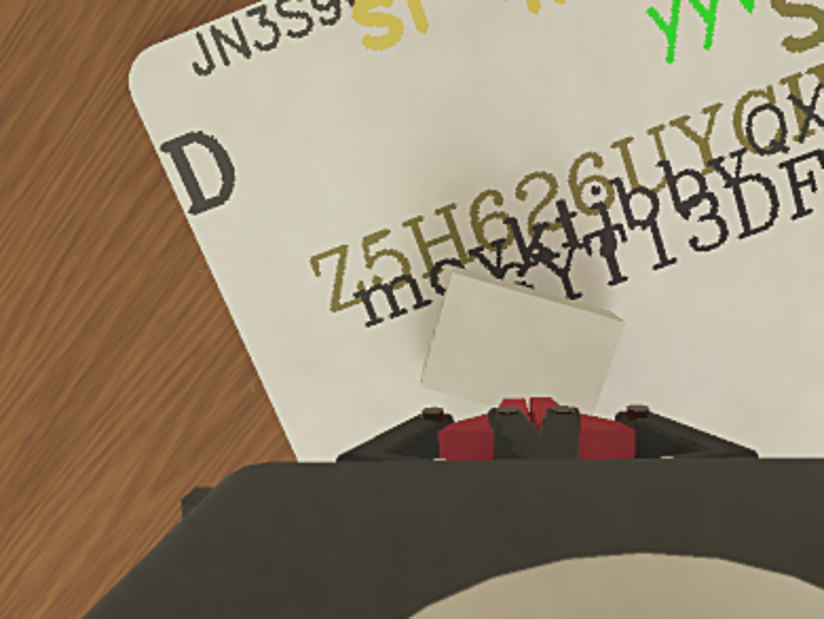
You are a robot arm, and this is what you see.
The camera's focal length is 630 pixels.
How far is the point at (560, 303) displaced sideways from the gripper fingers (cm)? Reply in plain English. Laterally, the point at (560, 303) lies away from the gripper tips by 1.5 cm to the right.
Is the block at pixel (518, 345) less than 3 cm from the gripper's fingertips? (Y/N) N.
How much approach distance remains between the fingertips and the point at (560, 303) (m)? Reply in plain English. Depth-wise, along the approach, the point at (560, 303) lies in front of the fingers by 0.067 m.
